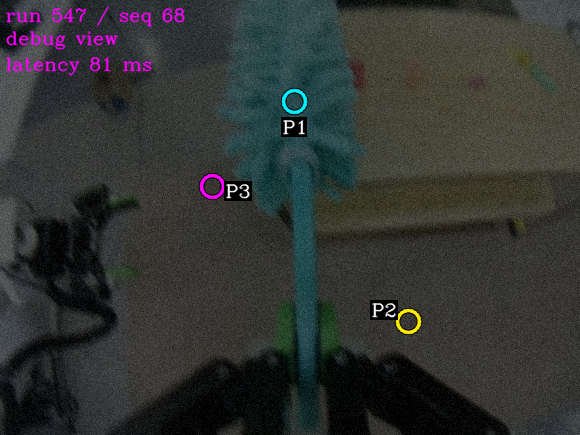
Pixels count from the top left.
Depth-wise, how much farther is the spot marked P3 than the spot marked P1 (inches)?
20.8 inches
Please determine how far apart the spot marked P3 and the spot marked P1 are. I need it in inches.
21.6 inches
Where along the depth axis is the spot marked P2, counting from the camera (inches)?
20.0 inches
